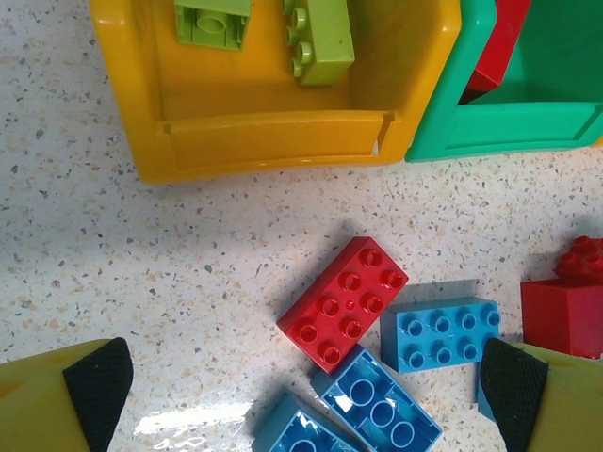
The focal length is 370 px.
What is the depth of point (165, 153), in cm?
13.9
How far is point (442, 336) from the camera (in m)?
0.192
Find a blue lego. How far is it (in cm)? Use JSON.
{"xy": [431, 334], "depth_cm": 19.1}
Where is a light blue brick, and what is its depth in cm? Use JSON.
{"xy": [296, 427], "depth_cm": 17.1}
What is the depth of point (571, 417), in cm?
6.4
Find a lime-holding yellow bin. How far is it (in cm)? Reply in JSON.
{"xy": [171, 103], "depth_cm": 17.6}
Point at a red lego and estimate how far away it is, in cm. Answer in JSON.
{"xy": [346, 298], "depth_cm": 18.0}
